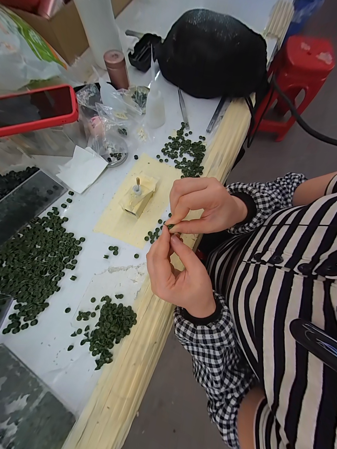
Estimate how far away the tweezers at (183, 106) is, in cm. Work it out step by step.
Edge pixels: (178, 87), (188, 130)
True size across the view ≈ 10.9 cm
Apparent size = √((188 − 178)² + (130 − 87)²) = 44 px
Focal length ≈ 140 px
Distance from the camera = focal length × true size / apparent size = 140 × 10.9 / 44 = 34.7 cm
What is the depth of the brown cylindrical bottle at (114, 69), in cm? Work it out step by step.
Edge pixels: (112, 49), (122, 88)
True size across the view ≈ 9.4 cm
Apparent size = √((122 − 112)² + (88 − 49)²) = 40 px
Distance from the camera = focal length × true size / apparent size = 140 × 9.4 / 40 = 32.9 cm
